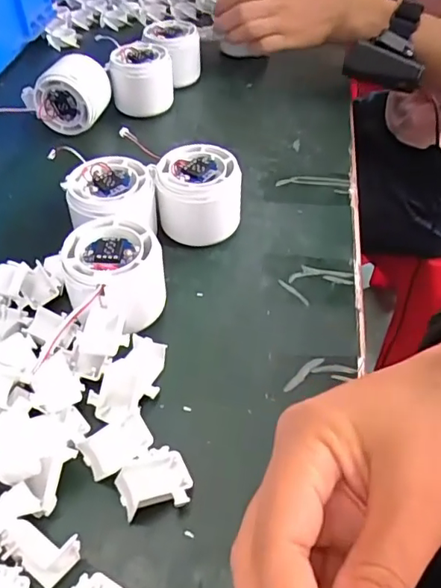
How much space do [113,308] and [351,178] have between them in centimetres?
23.6

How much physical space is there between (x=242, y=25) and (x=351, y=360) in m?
0.366

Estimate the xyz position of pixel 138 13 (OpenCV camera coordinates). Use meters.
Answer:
(-0.105, -0.357, 0.656)

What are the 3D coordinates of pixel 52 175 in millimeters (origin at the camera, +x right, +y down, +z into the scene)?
(-128, -91, 396)

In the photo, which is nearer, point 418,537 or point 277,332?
point 418,537

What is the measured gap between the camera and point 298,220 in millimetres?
395

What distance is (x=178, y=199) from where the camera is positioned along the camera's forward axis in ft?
1.132

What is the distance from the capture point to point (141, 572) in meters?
0.236

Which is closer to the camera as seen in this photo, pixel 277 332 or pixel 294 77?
pixel 277 332

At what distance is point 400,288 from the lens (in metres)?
0.814

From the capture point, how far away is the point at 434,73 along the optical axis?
48.8cm

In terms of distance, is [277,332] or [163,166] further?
[163,166]

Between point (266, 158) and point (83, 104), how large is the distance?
16.7 cm

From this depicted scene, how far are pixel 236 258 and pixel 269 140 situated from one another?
0.152 metres

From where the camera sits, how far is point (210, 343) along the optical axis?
1.053 ft

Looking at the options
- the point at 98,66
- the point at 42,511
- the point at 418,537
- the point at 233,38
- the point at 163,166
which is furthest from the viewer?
the point at 233,38

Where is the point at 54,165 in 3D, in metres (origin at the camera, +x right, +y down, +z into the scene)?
(-0.127, -0.099, 0.399)

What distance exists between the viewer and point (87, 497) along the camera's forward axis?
10.19 inches

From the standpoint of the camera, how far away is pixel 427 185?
27.81 inches

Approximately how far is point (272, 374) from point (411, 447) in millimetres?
120

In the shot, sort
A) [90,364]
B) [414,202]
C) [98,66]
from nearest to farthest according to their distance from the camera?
1. [90,364]
2. [98,66]
3. [414,202]

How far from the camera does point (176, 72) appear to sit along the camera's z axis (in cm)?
52.0

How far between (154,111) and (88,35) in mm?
204
